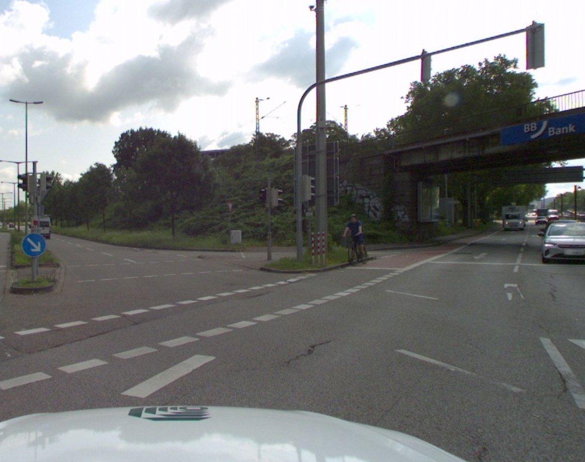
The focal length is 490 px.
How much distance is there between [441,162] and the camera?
40003 millimetres

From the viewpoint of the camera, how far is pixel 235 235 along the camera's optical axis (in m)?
32.9

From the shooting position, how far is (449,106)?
195 feet

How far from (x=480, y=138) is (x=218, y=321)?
28.6 meters

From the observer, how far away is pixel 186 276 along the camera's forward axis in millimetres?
14137

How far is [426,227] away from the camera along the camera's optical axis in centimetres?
4373

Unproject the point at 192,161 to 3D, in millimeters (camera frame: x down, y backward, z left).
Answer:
(-5318, -37441, 7950)

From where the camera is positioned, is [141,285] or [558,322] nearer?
[558,322]

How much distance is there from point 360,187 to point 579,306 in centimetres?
3034

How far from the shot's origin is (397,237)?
36199mm

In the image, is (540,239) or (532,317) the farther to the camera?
(540,239)

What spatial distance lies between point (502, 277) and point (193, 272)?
28.0 feet

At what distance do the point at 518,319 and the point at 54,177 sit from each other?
13178 millimetres

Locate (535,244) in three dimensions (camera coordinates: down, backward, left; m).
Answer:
(0.47, -20.81, -8.34)

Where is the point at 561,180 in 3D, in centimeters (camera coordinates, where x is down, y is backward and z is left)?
(-621, -7018, -3095)

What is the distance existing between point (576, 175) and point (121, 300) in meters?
70.5

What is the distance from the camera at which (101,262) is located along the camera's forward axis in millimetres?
18916

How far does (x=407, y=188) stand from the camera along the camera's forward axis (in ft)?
122

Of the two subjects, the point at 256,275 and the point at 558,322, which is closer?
the point at 558,322

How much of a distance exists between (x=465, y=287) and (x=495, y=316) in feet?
12.1

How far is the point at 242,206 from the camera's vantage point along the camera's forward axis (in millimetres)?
40259

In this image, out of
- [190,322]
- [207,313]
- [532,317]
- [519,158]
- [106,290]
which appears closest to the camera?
[190,322]

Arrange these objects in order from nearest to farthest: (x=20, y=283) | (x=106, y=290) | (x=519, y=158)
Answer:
(x=106, y=290), (x=20, y=283), (x=519, y=158)
